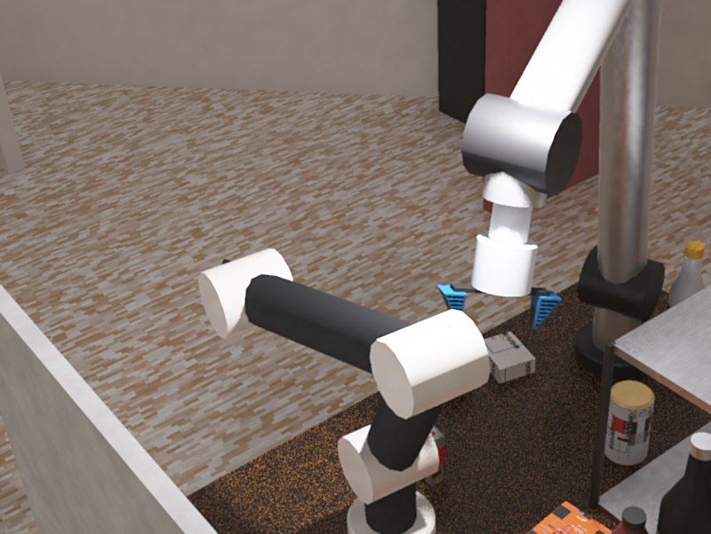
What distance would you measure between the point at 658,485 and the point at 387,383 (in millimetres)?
568

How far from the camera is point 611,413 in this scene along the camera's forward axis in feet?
5.20

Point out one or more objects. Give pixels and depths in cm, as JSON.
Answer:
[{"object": "can", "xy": [628, 423], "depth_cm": 156.8}]

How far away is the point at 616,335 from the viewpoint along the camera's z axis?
1.77 metres

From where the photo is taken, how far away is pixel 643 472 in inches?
62.59

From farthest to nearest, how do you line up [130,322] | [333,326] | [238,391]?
[130,322], [238,391], [333,326]

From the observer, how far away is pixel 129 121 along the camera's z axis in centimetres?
442.7

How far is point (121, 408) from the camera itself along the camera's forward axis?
290.4 cm

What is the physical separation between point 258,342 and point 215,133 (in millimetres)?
1433

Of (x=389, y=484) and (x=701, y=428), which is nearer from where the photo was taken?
(x=389, y=484)

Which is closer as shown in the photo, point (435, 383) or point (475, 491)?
point (435, 383)

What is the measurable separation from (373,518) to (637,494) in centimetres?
40.0

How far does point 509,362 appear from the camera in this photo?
5.879ft

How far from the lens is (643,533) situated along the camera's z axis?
1331 millimetres

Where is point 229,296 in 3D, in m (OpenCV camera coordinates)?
(-0.168, 0.040, 1.401)

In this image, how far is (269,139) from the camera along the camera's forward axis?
421.9 cm

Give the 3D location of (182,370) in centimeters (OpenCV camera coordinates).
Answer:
(-49.9, 29.9, 302.6)

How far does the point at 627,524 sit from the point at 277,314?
0.52 metres
